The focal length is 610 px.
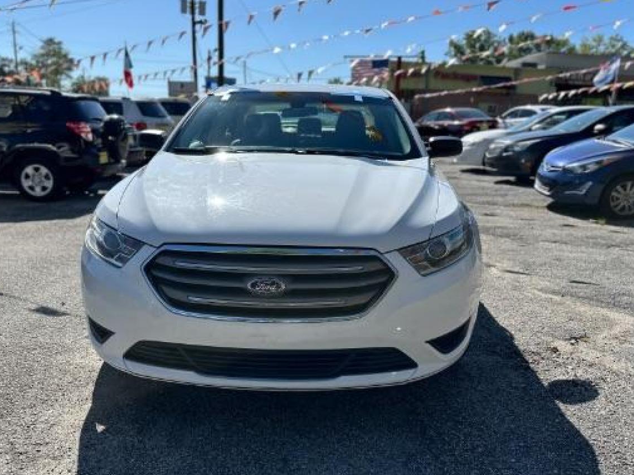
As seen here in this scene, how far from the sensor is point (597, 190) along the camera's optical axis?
7.97 m

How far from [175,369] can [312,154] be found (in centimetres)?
164

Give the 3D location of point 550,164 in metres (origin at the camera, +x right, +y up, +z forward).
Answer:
(3.28, 1.02, 8.63)

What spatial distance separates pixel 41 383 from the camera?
10.3ft

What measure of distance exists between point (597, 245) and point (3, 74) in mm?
72631

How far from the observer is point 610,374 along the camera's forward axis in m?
3.40

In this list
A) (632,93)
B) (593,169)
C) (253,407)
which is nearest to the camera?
(253,407)

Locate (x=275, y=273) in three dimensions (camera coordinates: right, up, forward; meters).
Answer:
(-0.17, -0.15, 2.45)

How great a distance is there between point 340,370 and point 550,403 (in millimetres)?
1218

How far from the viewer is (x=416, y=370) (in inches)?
103

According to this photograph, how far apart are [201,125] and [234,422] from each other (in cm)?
213

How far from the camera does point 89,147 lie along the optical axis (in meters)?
9.00

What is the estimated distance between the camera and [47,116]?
8.94 meters

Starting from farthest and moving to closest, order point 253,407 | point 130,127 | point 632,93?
point 632,93, point 130,127, point 253,407

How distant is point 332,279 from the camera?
2478 mm

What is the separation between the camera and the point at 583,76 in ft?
130

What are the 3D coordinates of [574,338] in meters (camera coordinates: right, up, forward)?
(1.66, -0.66, 3.93)

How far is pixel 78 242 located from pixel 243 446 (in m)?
4.48

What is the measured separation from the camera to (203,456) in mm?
2539

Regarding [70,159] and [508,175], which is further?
[508,175]

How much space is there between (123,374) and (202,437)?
2.63ft

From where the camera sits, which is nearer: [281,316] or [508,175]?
[281,316]

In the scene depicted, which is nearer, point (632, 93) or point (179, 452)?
point (179, 452)
